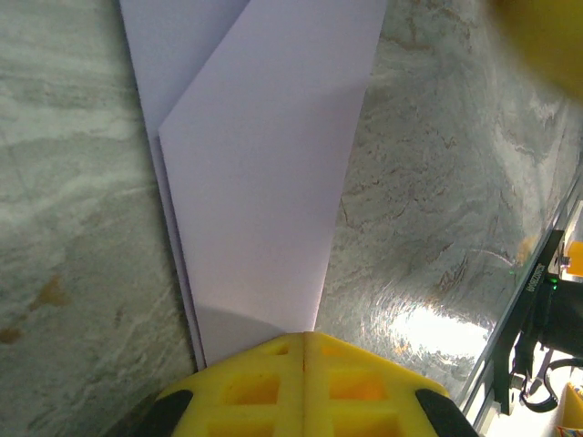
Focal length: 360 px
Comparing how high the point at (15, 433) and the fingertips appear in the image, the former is lower.
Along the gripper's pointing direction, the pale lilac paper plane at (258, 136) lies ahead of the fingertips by 10 mm.
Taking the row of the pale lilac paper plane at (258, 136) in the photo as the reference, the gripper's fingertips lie below it.
